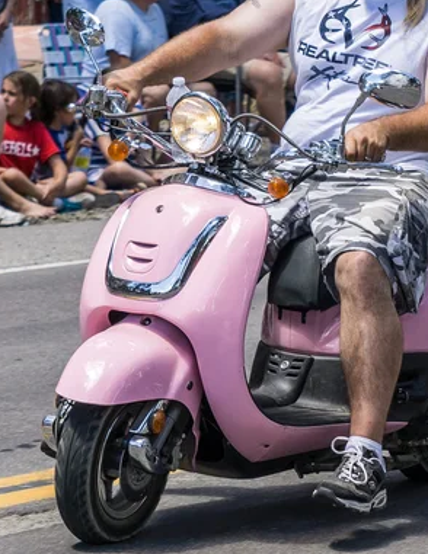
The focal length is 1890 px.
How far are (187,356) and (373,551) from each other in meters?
0.70

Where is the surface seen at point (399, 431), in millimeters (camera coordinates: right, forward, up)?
(517, 5280, -430)

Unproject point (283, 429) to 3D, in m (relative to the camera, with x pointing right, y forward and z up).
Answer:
(0.18, 4.97, -0.40)

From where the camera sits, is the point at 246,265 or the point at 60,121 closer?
the point at 246,265

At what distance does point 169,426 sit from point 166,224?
527 millimetres

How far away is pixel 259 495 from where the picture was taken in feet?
18.1

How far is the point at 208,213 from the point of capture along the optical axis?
4921 mm

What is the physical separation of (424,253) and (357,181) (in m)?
0.28

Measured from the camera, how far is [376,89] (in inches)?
182

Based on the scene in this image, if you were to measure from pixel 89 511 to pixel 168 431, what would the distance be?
278 millimetres

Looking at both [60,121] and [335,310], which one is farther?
[60,121]

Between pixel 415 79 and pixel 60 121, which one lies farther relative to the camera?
pixel 60 121

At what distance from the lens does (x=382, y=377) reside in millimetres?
4949

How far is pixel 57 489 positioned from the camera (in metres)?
4.73

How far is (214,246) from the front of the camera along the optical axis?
4.88 metres

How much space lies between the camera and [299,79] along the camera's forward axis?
5509mm

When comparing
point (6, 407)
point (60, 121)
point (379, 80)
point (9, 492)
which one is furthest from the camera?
point (60, 121)

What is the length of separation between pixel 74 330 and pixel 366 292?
11.0 ft

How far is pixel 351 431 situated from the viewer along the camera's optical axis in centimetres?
498

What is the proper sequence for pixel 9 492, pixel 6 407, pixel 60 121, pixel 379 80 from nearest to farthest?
pixel 379 80
pixel 9 492
pixel 6 407
pixel 60 121

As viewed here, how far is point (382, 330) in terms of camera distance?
4942 mm

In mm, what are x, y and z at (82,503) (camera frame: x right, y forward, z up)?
(-326, 4715, -562)

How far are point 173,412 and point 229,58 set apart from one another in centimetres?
127
